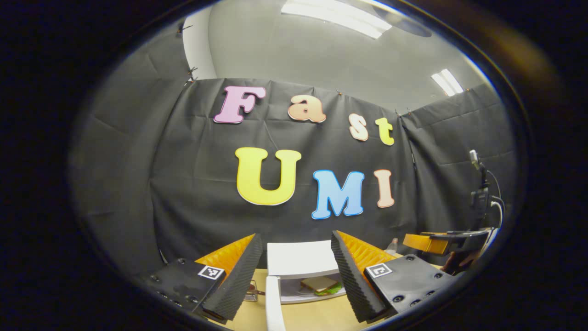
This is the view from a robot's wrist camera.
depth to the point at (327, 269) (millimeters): 343
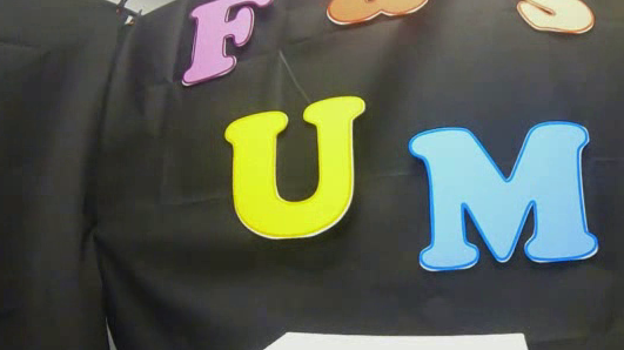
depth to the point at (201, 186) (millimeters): 815
